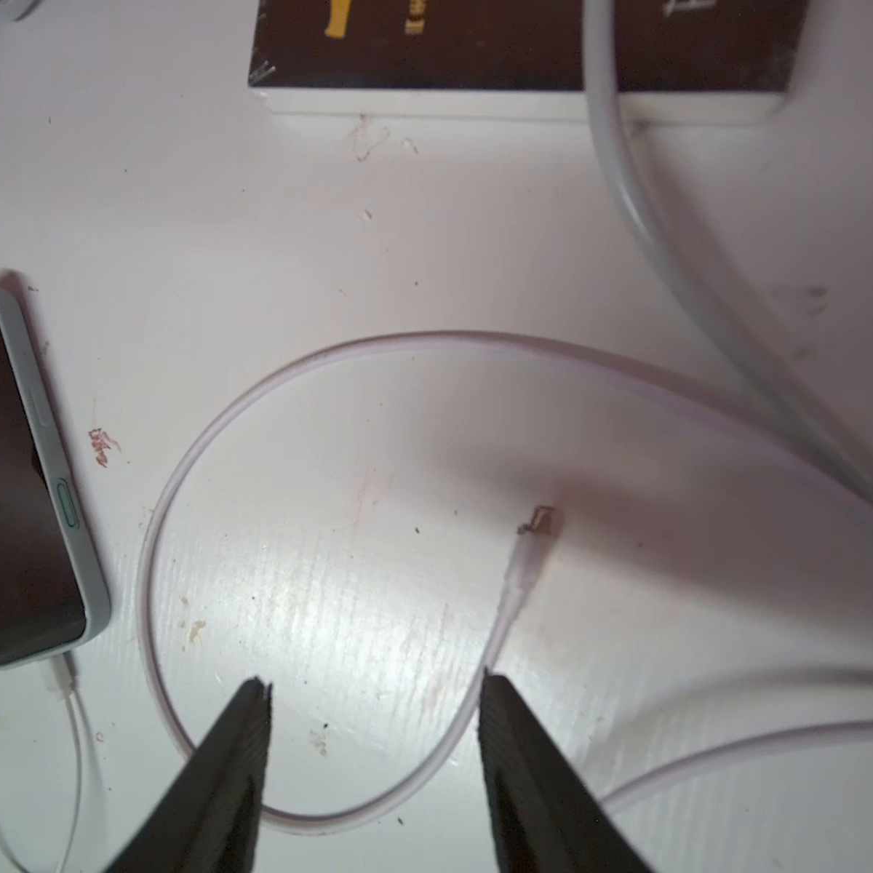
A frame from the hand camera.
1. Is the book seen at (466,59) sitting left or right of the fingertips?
Right
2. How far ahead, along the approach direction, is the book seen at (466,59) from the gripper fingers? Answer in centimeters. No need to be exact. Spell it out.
Ten centimetres
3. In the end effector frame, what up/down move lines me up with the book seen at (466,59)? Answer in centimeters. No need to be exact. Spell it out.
Eleven centimetres up
